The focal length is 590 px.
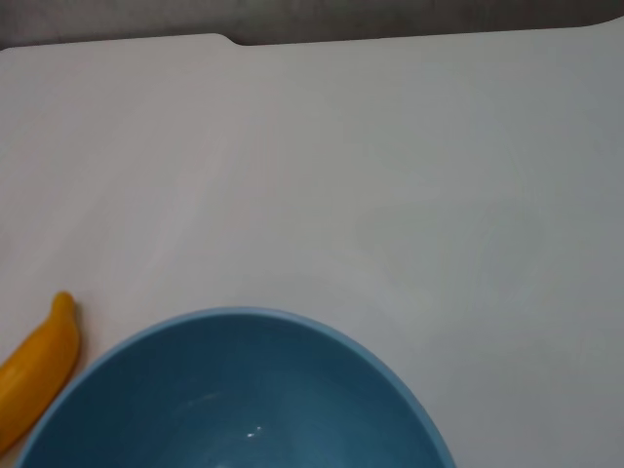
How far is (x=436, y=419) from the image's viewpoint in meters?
0.29

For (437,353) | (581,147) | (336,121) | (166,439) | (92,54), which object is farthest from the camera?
(92,54)

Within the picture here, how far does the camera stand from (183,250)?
41.1 cm

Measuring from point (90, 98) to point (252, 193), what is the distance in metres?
0.24

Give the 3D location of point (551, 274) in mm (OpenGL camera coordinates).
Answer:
(128, -22, -328)

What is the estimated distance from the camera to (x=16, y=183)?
0.52m

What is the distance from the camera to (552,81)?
41.8 centimetres

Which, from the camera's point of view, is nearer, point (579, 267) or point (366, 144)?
point (579, 267)

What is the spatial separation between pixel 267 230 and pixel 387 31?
0.799 feet

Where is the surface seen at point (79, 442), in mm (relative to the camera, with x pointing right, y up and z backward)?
(-95, -82, -237)

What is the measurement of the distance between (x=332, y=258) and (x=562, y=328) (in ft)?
0.45

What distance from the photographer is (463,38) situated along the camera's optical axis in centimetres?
47.1

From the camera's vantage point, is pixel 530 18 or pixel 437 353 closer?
pixel 437 353

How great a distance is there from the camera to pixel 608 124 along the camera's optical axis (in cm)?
38.3

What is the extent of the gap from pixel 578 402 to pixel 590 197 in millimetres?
129

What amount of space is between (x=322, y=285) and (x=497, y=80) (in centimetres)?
20.5

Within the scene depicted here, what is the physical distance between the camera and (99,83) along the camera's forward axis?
581 mm

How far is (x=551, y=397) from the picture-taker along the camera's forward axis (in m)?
0.29

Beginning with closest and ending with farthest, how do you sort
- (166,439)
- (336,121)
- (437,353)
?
1. (166,439)
2. (437,353)
3. (336,121)

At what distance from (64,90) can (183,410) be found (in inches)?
17.22

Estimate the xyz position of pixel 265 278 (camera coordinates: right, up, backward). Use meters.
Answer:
(-0.034, -0.027, -0.377)

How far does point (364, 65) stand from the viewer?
48.6 centimetres
